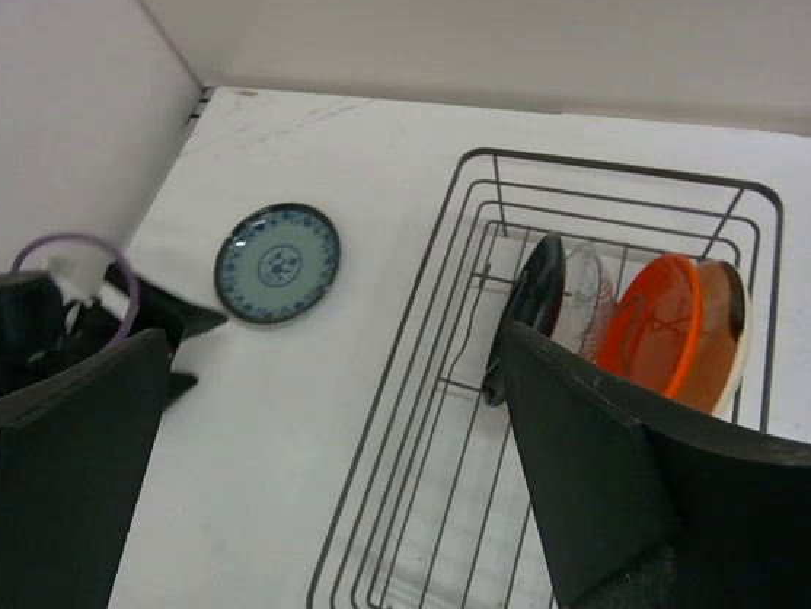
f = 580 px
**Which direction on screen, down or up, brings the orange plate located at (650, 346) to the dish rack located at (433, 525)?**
Down.

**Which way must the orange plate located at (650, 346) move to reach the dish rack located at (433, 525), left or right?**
Left.

